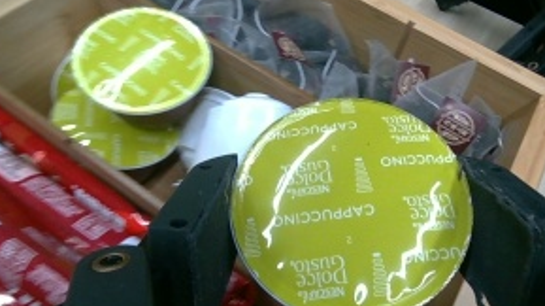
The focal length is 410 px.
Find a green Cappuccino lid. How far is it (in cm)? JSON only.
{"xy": [351, 203], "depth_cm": 8.5}
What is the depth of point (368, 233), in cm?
8.3
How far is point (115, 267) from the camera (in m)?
0.065
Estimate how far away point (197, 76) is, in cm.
16.6
